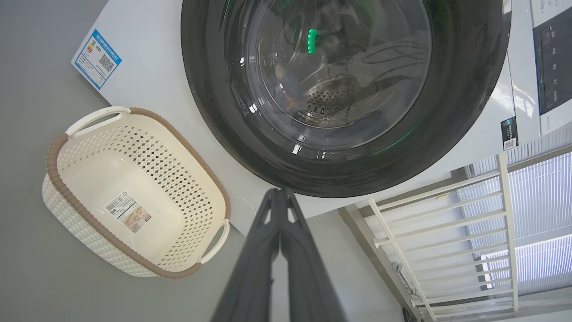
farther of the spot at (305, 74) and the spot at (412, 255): The spot at (412, 255)
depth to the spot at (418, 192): 130.8 cm
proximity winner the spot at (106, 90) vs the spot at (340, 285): The spot at (106, 90)
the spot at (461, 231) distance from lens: 136.8 cm
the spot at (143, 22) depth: 35.4 cm
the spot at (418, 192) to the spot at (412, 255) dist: 53.8 cm
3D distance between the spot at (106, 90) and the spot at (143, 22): 18.2 cm
